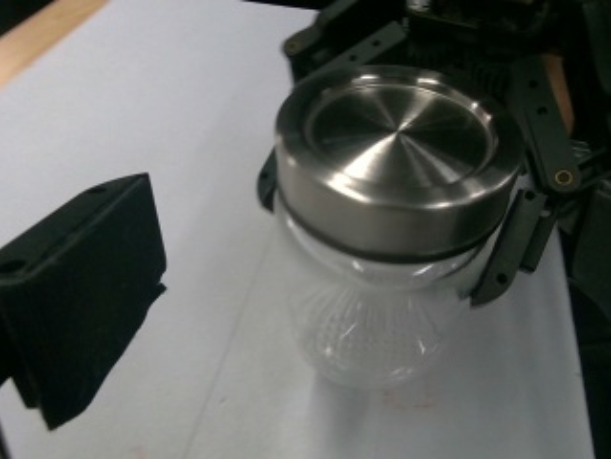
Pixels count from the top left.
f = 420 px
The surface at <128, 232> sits 8 cm from the camera.
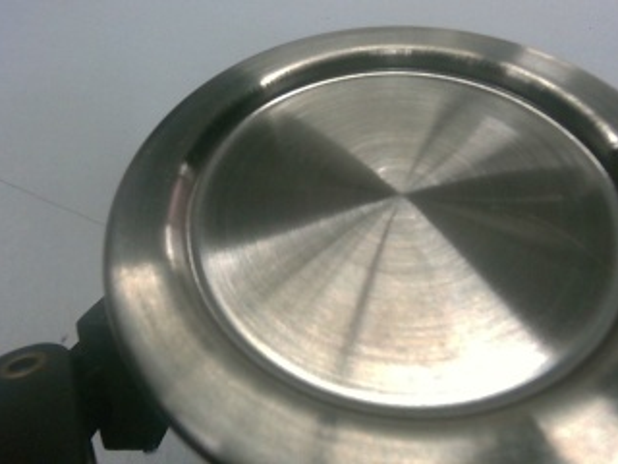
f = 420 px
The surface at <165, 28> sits 31 cm from the camera.
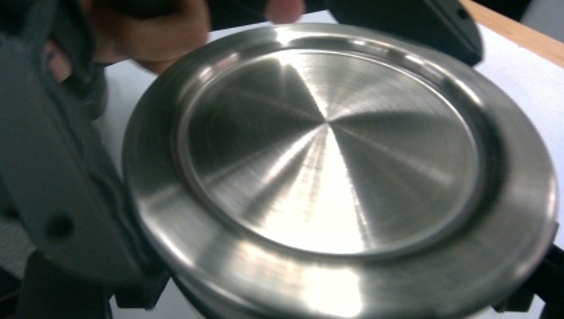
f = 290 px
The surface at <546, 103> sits 30 cm from the camera.
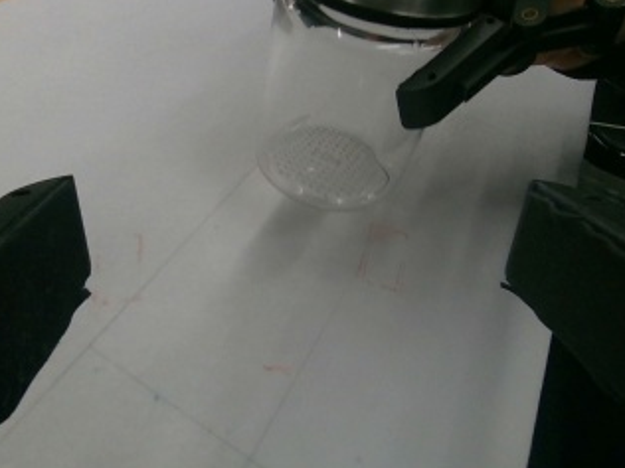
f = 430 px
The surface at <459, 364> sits 23 cm from the camera.
